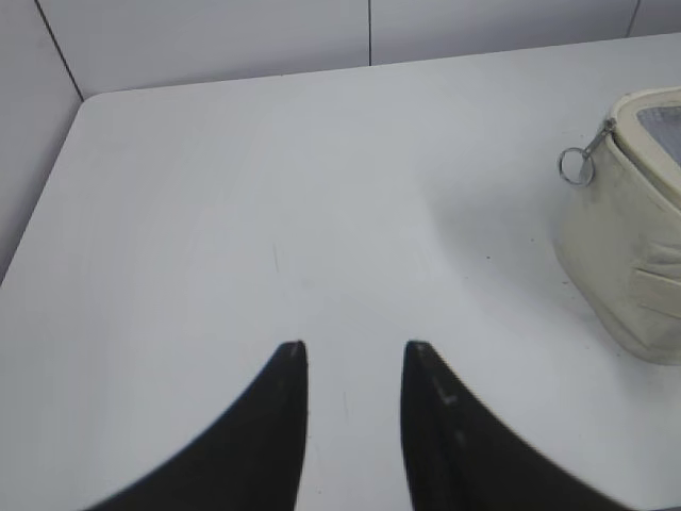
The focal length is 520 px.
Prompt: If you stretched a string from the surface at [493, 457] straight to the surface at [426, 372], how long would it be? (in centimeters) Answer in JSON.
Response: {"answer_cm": 2.7}

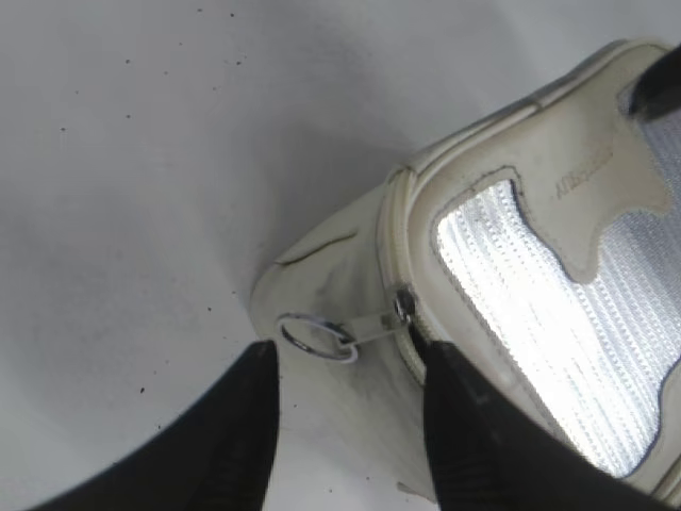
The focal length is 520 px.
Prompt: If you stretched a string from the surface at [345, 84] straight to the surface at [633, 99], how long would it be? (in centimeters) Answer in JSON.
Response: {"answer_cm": 17.0}

